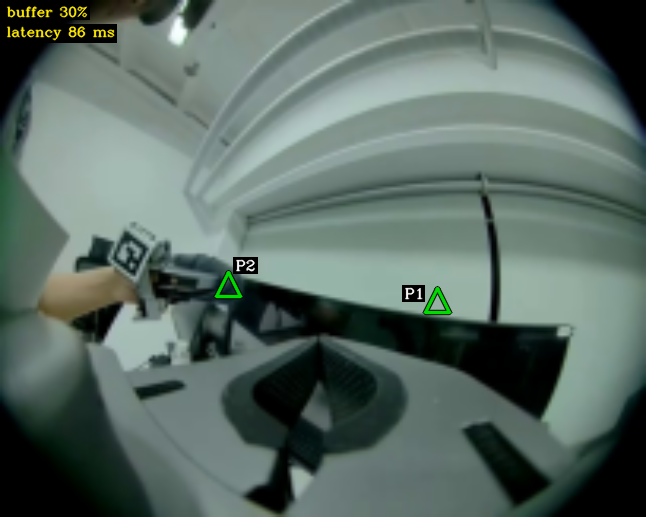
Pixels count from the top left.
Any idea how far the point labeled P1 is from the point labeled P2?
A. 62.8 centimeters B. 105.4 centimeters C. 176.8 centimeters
A
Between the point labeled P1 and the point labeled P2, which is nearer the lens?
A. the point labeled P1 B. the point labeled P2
B
